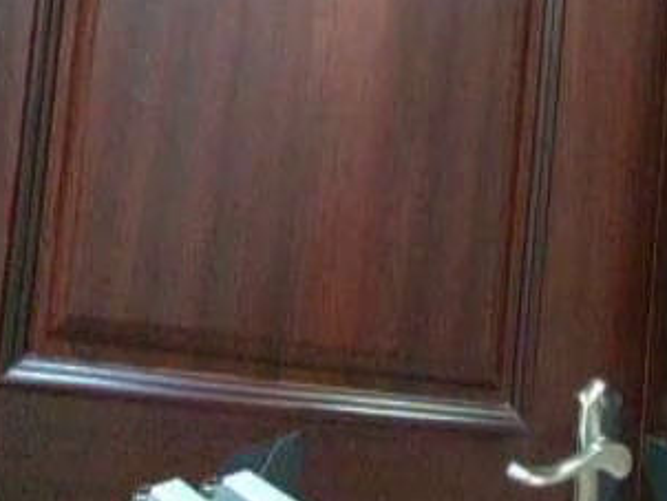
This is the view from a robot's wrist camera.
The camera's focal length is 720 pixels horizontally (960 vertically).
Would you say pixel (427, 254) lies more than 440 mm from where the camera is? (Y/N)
Y
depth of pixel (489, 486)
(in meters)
Around 0.642 m.
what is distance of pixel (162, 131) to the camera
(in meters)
Roughly 0.621 m from the viewpoint.
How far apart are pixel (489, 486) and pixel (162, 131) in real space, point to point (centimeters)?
Roughly 36.9 cm in a straight line.
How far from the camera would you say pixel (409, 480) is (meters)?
0.636 m, roughly.
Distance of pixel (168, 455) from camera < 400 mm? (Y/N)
N
